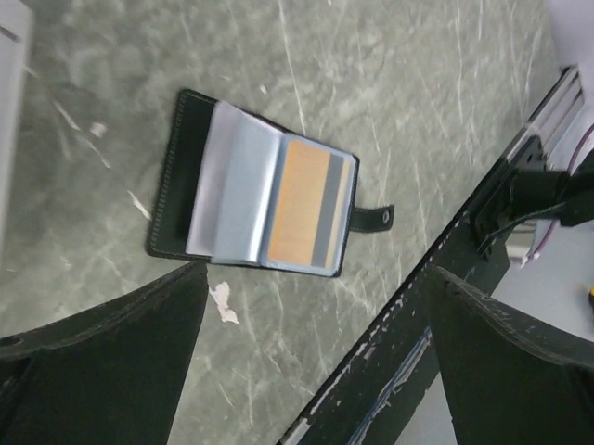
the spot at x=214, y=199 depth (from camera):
9.7 inches
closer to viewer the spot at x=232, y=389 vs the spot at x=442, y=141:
the spot at x=232, y=389
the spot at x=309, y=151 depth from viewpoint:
11.4 inches
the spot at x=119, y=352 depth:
3.6 inches
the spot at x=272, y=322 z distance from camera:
12.0 inches
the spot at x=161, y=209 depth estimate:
9.8 inches
